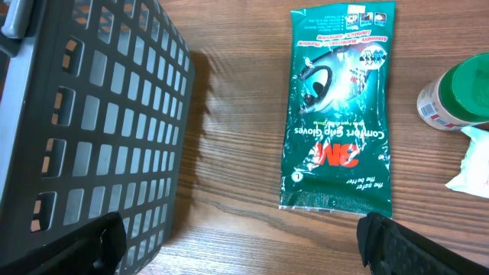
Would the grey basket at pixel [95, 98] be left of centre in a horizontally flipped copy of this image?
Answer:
No.
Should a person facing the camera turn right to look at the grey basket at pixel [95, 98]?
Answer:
Yes.
